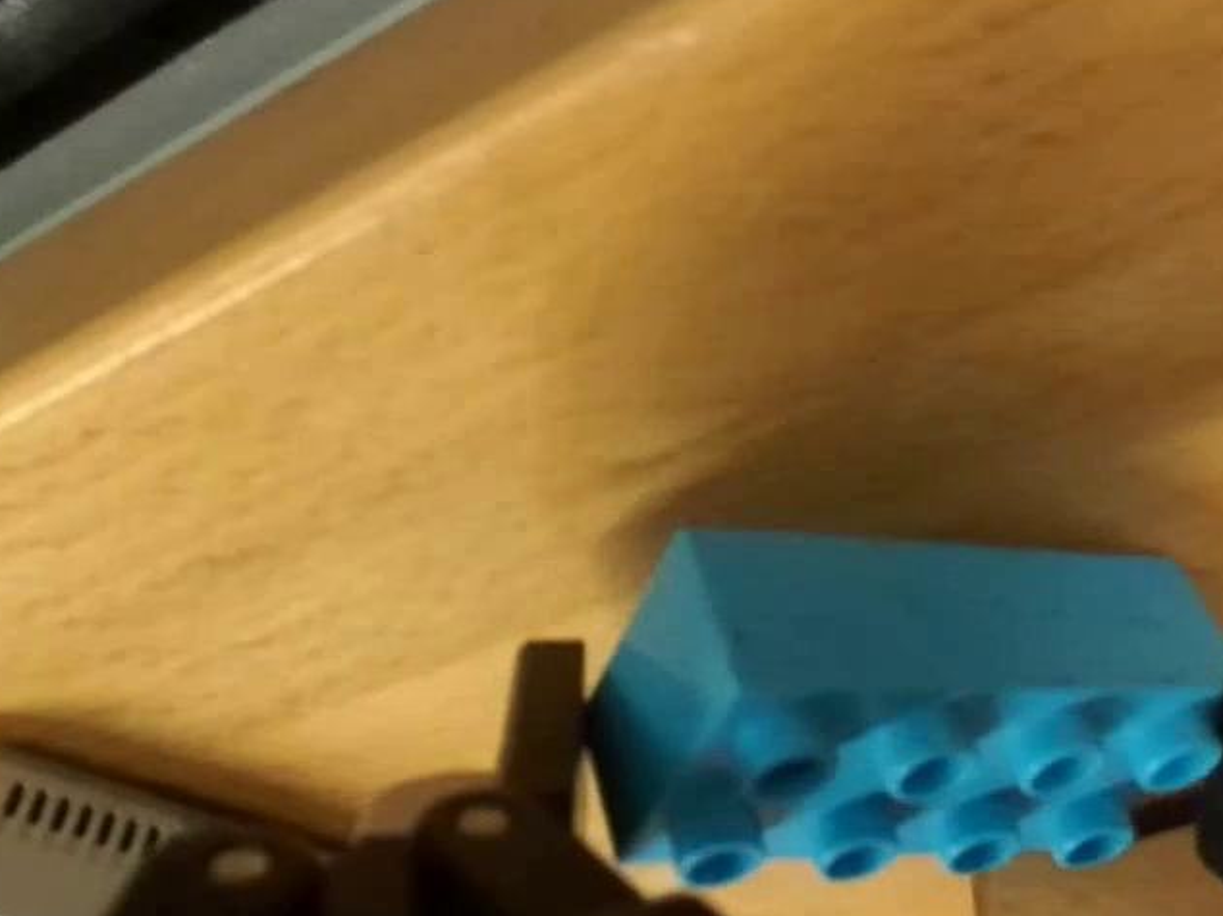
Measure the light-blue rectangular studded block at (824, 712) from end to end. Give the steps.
Actual span ≈ 6.5 cm
Edges: (591, 704), (1212, 727)
Span in pixels = √((1212 - 591)² + (727 - 704)²) = 621 px
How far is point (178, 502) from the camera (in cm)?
15.8
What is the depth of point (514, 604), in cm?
16.9
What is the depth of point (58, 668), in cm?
17.9
